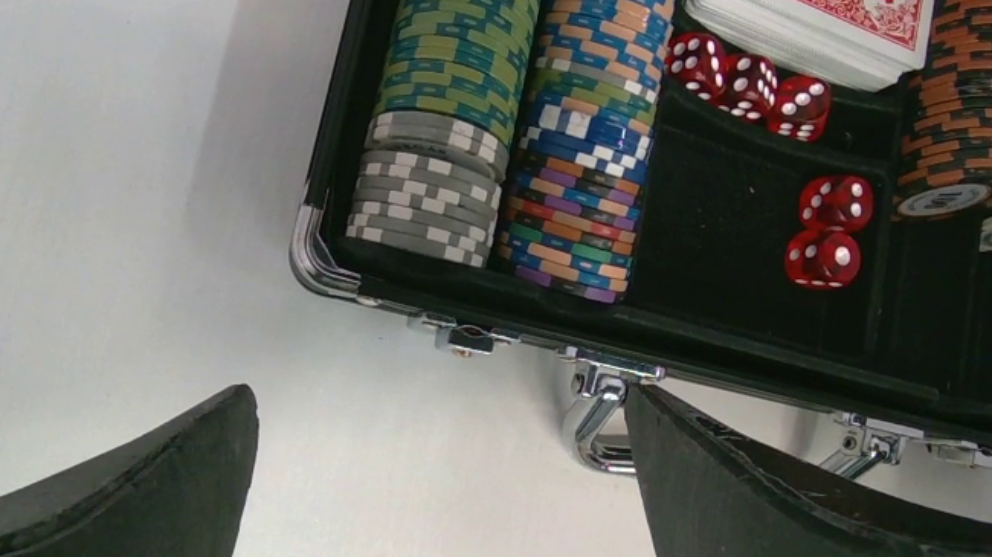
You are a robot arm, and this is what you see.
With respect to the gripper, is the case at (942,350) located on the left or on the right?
right
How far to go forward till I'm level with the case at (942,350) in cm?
6.4 centimeters
